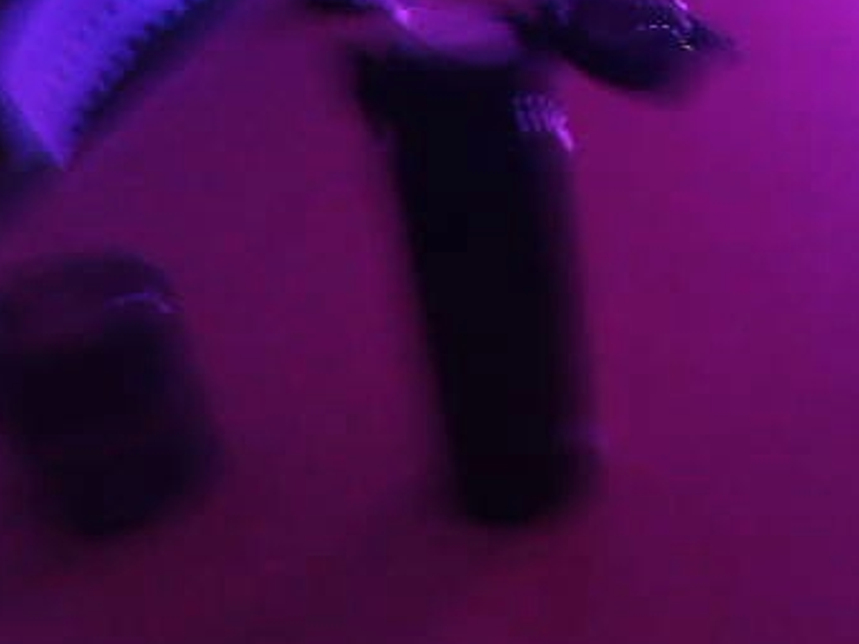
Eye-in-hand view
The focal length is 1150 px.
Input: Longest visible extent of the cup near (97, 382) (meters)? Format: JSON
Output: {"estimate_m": 0.115}
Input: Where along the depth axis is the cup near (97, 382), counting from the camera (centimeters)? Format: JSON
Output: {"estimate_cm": 45.3}
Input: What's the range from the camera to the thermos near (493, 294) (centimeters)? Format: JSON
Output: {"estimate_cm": 40.6}
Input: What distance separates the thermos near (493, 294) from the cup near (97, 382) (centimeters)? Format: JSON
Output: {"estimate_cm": 17.0}
